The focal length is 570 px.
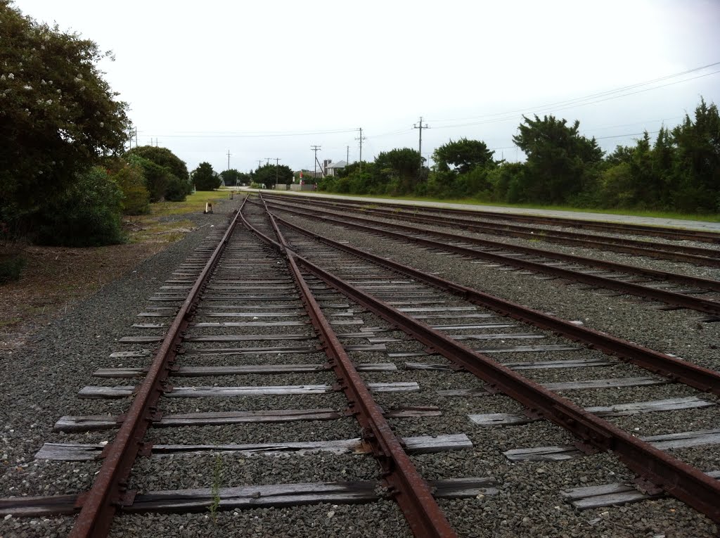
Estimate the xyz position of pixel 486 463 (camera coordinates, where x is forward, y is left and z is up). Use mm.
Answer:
(3352, -741, -1139)

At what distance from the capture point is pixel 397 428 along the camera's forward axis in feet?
12.5

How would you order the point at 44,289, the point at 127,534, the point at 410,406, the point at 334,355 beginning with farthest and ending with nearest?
the point at 44,289
the point at 334,355
the point at 410,406
the point at 127,534

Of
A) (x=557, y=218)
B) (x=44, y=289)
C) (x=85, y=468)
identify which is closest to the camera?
(x=85, y=468)

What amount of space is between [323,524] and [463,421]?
148 centimetres

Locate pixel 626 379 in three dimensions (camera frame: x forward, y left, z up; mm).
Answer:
(4719, -2205, -912)

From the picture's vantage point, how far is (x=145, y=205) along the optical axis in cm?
2983

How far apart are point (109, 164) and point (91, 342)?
617 cm

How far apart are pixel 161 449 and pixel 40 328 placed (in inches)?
165

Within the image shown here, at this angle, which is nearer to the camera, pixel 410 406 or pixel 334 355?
pixel 410 406

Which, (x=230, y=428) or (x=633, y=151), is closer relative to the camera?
(x=230, y=428)

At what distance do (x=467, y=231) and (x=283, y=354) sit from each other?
47.7ft

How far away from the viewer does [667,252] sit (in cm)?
1233

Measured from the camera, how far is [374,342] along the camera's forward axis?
5844 millimetres

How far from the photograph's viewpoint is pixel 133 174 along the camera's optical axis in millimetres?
26359

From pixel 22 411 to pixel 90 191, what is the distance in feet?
42.3

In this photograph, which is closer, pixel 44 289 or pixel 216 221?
pixel 44 289

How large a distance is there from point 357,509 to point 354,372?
1657 mm

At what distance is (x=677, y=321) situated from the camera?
690 cm

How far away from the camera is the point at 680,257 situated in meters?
12.0

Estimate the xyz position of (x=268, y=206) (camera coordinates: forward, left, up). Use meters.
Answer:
(37.19, 5.93, 4.08)

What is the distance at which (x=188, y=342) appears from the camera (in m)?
5.78

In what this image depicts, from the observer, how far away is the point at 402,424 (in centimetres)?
388
